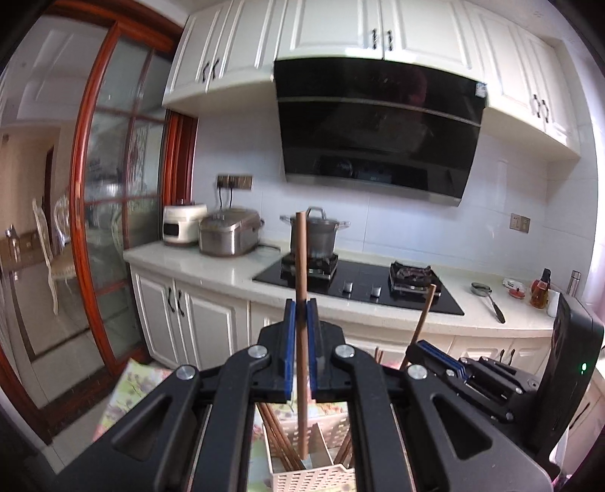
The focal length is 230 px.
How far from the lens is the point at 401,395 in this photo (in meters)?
0.06

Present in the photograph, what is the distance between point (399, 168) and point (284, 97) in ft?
2.00

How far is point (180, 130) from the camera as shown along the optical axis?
1306mm

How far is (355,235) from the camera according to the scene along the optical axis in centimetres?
123.2

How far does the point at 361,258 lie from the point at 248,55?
3.922 ft

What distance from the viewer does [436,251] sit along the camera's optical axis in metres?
1.13

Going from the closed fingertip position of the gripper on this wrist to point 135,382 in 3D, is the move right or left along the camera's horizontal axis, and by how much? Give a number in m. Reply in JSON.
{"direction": "left", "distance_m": 0.390}

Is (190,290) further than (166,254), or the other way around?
(166,254)

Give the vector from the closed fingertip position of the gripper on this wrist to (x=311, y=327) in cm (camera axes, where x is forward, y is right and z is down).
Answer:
(-3.6, 0.4, -0.2)

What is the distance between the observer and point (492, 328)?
0.56 meters

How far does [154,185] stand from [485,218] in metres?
2.05

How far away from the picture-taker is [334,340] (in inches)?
3.44

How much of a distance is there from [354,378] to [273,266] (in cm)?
94.4

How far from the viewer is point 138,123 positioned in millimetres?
1002

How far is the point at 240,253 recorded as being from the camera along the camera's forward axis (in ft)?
3.64

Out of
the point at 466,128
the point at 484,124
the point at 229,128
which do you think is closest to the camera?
the point at 466,128

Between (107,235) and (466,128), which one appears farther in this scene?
(107,235)

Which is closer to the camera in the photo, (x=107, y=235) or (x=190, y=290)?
(x=190, y=290)

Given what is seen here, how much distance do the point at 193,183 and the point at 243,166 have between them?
0.42 m

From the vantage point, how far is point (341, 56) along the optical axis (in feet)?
2.25

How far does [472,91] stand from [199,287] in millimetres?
1390

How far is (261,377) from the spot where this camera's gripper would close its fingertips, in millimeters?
64

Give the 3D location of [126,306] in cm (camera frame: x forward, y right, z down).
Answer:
(116.2, -113.2, 37.2)

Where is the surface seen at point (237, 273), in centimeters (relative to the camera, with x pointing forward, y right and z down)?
(90.3, -25.5, 9.7)

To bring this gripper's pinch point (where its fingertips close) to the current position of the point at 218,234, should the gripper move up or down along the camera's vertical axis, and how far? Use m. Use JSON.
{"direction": "up", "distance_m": 0.100}

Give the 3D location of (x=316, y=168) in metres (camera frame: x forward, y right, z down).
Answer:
(1.087, 0.072, -0.388)

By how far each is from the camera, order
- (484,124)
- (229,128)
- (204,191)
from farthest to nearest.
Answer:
(204,191) → (229,128) → (484,124)
